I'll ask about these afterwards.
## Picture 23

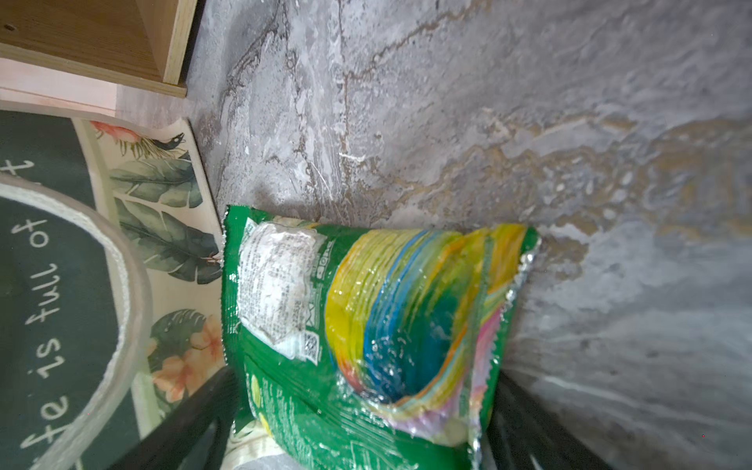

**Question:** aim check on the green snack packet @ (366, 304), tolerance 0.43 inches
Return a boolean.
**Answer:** false

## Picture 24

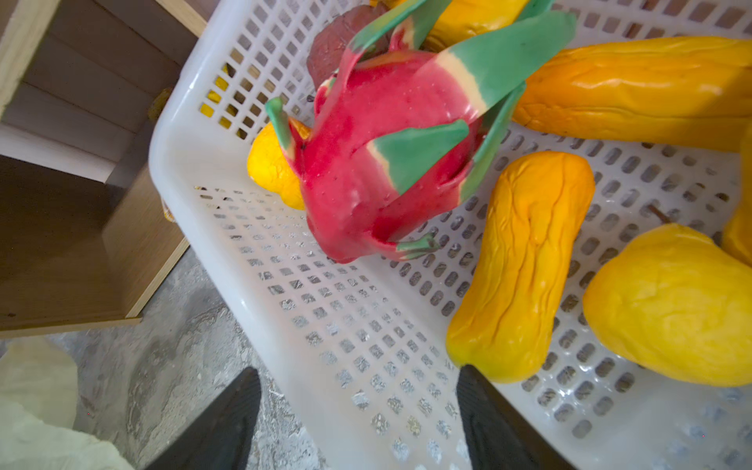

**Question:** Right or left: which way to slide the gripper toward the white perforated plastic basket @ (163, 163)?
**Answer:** left

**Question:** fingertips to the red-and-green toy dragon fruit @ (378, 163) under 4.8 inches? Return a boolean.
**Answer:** true

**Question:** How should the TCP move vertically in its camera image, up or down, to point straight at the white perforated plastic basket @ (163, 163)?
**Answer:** up

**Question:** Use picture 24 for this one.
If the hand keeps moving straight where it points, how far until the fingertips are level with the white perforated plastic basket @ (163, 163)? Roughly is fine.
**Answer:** roughly 5 inches

